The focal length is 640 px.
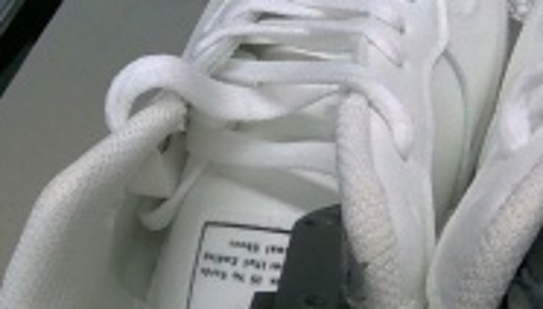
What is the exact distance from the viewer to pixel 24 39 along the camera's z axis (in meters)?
0.321

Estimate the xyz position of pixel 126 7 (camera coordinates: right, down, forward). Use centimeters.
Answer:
(-6.2, -6.4, 30.3)

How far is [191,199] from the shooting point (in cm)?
15.2

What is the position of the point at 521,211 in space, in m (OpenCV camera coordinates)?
(0.035, 0.008, 0.086)

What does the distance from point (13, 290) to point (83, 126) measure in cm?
16.3

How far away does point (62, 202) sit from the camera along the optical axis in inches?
4.49

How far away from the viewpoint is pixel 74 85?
28.9 cm

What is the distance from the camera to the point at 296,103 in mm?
134

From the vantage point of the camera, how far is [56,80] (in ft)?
0.963

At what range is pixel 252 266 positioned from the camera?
0.139 m

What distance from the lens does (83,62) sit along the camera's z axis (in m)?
0.294

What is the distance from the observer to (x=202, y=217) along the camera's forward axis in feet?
0.486

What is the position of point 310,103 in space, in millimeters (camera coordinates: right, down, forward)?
(8, -10, 132)

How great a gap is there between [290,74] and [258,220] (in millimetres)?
33
